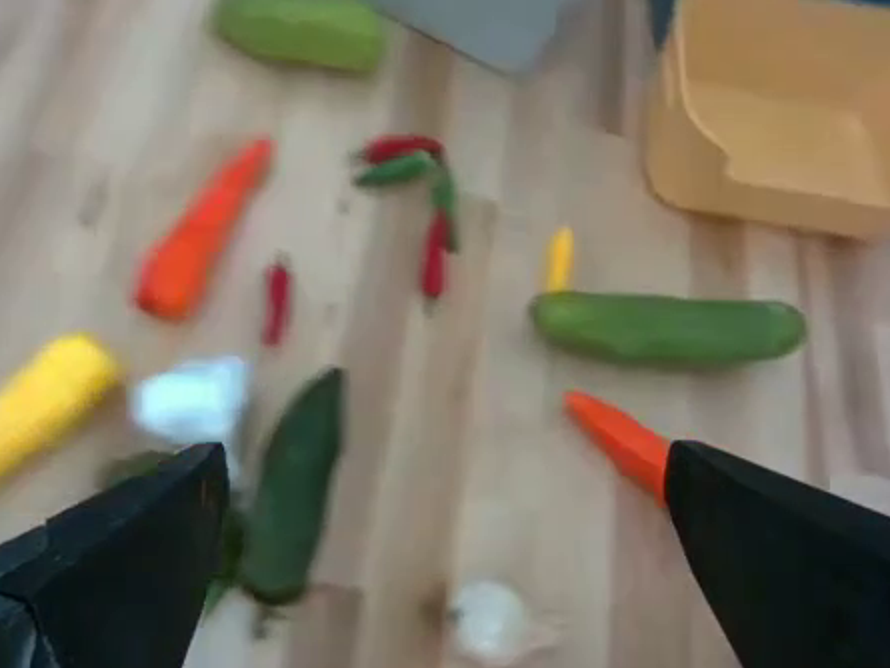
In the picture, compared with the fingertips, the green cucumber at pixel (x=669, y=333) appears higher.
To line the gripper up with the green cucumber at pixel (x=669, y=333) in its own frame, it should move 15.2 centimetres right and 5.6 centimetres down.
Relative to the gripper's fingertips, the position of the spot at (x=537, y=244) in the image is higher.
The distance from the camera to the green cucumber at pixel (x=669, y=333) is 37.6 centimetres.
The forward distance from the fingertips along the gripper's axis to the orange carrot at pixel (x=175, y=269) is 26.0 centimetres.
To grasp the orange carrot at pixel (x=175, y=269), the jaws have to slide left.
